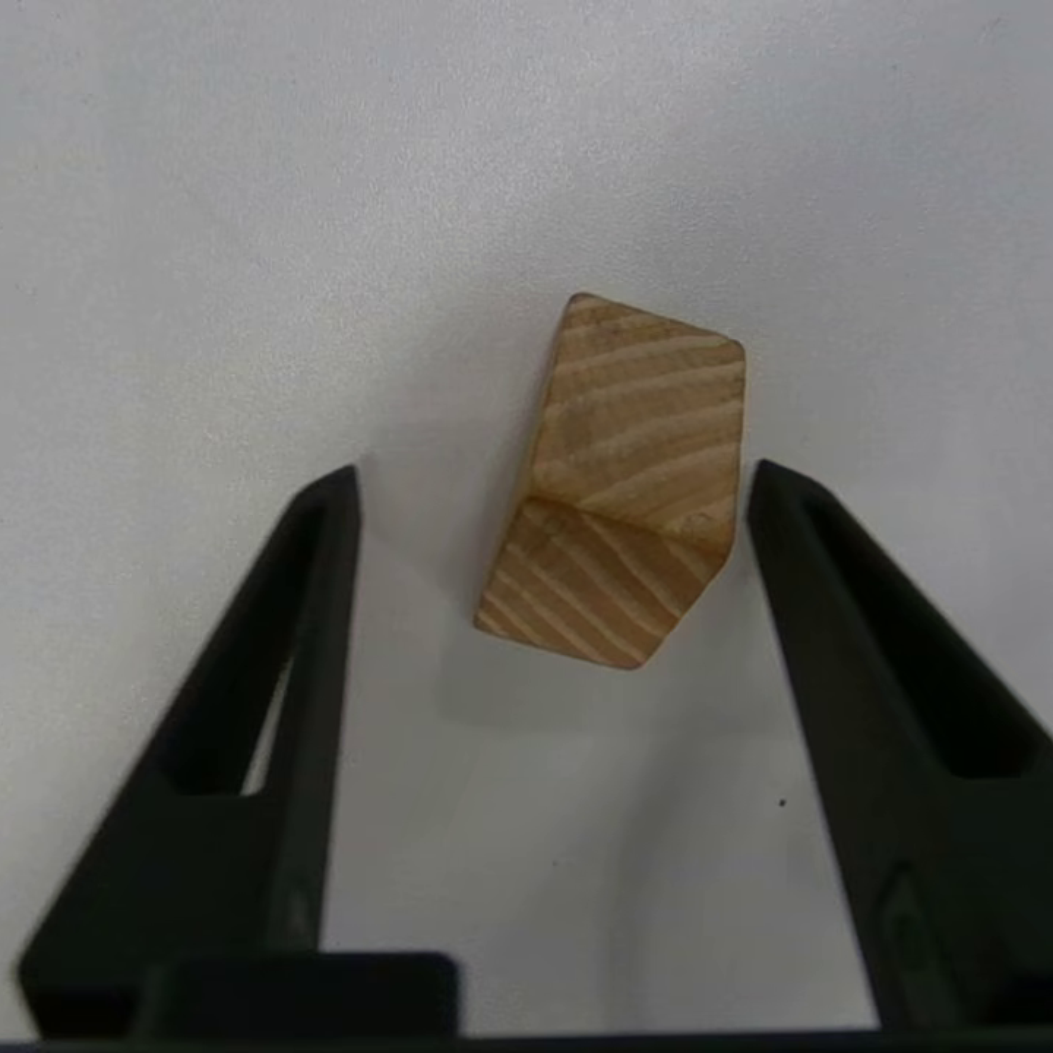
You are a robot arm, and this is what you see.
Query: How much is the width of the triangular wedge near (622, 483)? In inches, please. Roughly is fine. Don't use digits.
Result: one inch
Query: Could you tell me how long the triangular wedge near (622, 483) is in the real world? In inches, please. Roughly is fine. Don't use digits.
Result: two inches
